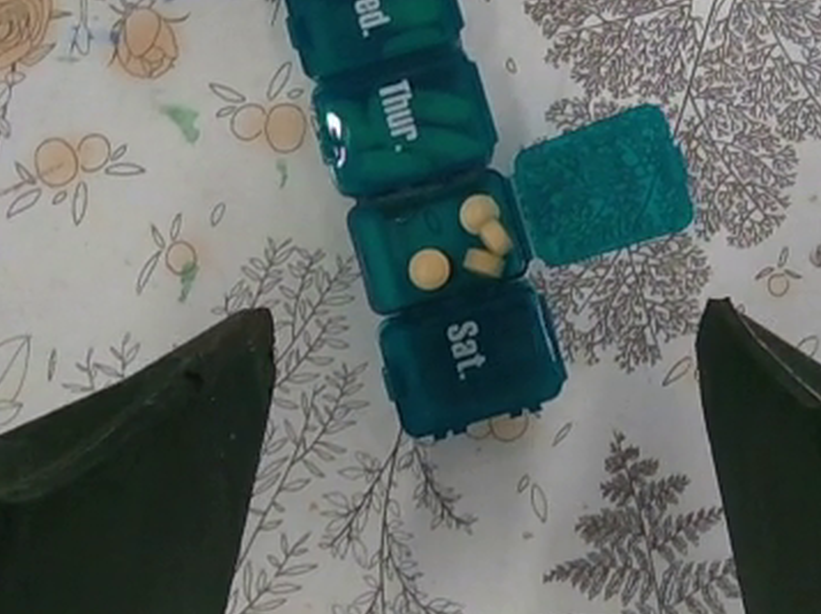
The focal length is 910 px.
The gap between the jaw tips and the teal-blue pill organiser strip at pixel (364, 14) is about 3.8 inches.
